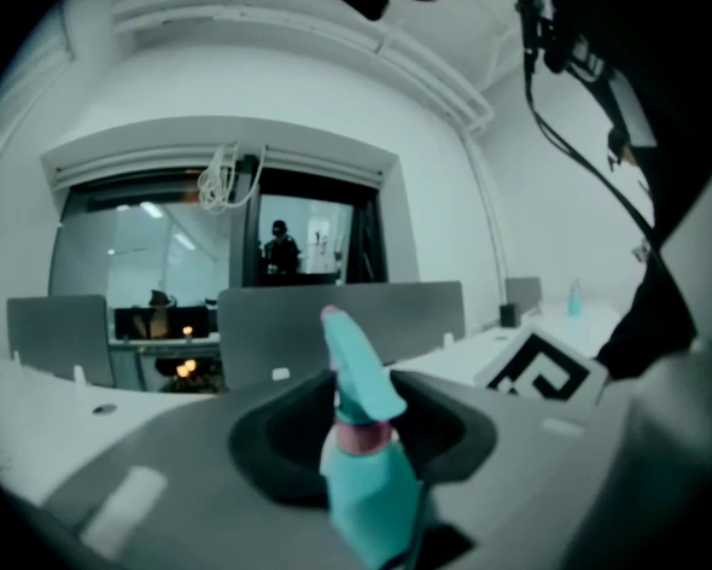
The surface at 372,173 or the surface at 454,168, which one's closer? The surface at 372,173 is in front.
Work out which of the surface at 439,332 and the surface at 254,188 is closer to the camera. The surface at 439,332, I think.
Guess how far the surface at 479,156 is from the lens. The surface at 479,156 sits about 1.388 meters away.
what is distance of the surface at 485,227 to the camera Depth: 1.297 meters.
Where along the depth axis is the surface at 524,281, counting from the camera? Maybe 0.910 meters.
